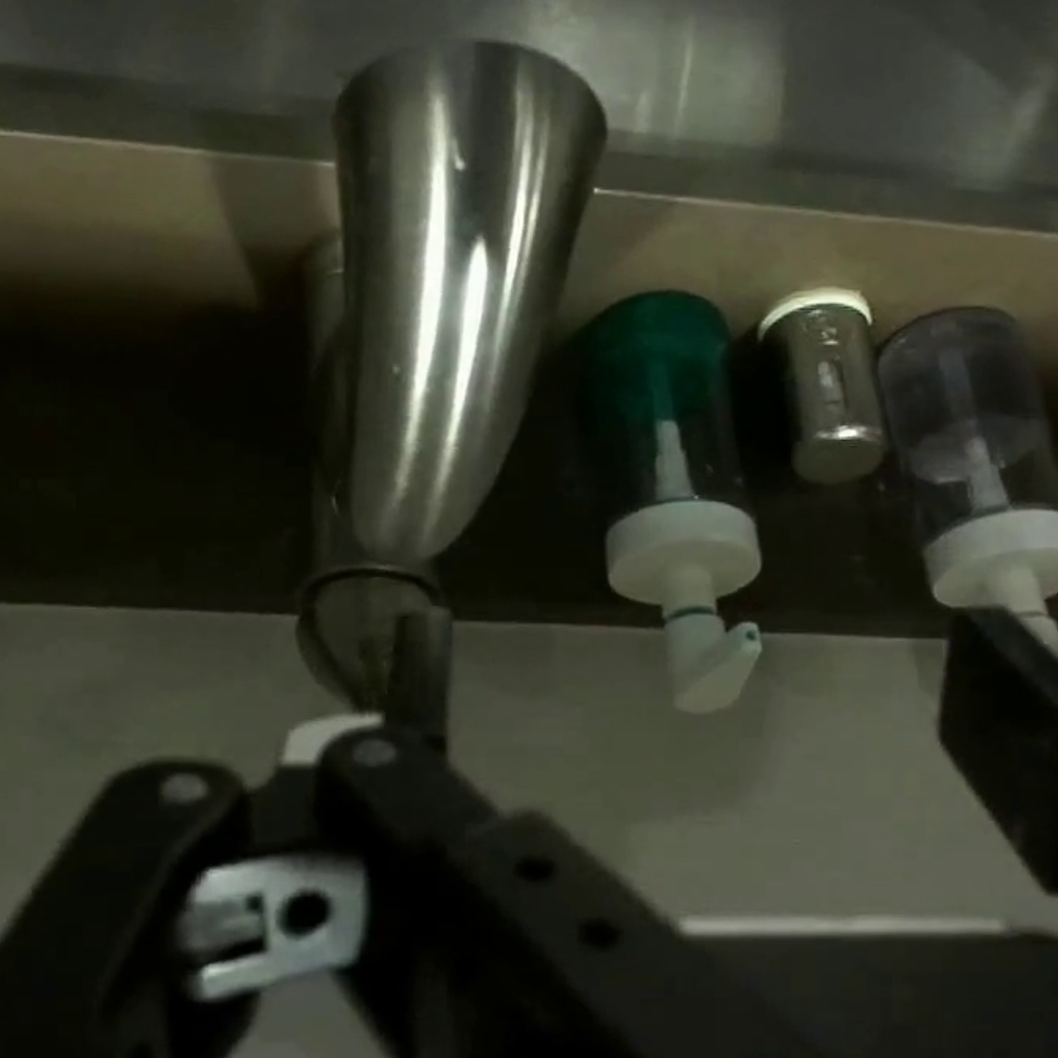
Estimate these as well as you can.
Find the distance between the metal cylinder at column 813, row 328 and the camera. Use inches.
Somewhere near 18.8 in.

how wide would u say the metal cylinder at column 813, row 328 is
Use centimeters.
The metal cylinder at column 813, row 328: about 3.5 cm.

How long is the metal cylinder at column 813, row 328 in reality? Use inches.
I make the metal cylinder at column 813, row 328 about 3.2 in.

